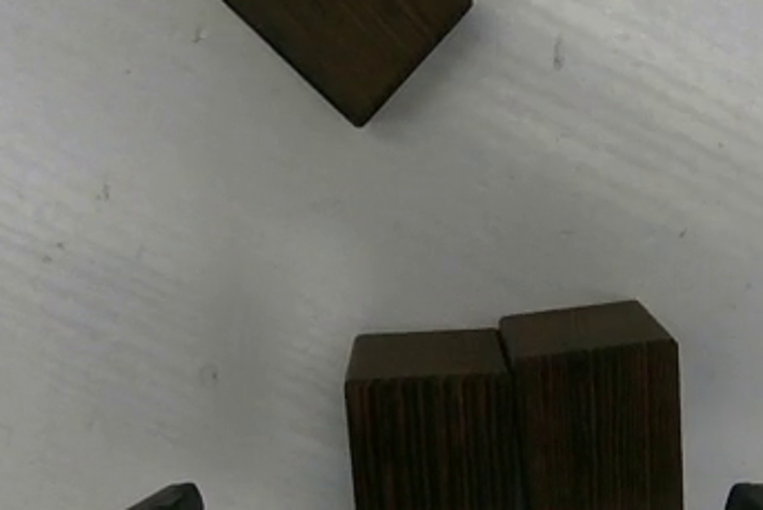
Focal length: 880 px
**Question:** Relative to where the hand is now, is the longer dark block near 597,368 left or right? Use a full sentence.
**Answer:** To line up with the longer dark block near 597,368, the gripper must shift right.

